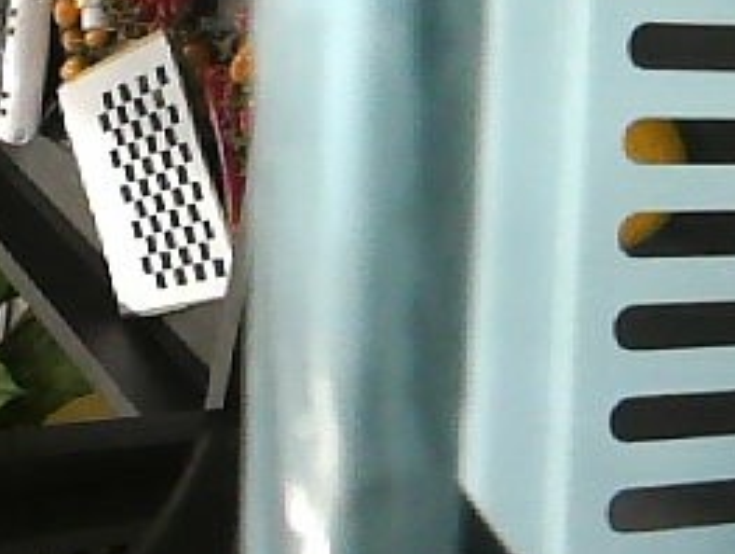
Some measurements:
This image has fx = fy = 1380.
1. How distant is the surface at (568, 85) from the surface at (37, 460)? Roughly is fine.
0.65 m
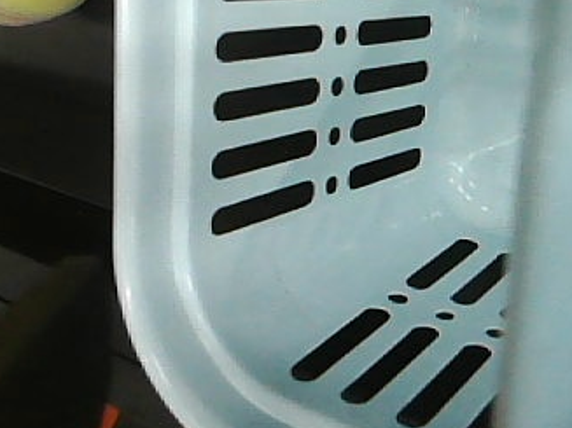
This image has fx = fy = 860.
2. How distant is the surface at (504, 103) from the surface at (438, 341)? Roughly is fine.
0.10 m
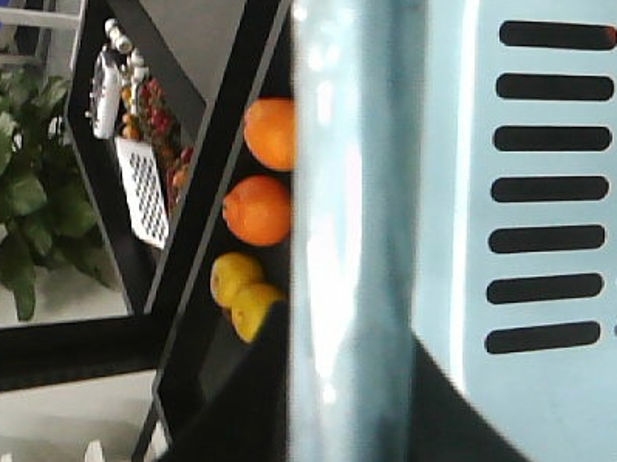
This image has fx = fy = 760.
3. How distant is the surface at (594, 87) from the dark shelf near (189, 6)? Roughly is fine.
1.20 m
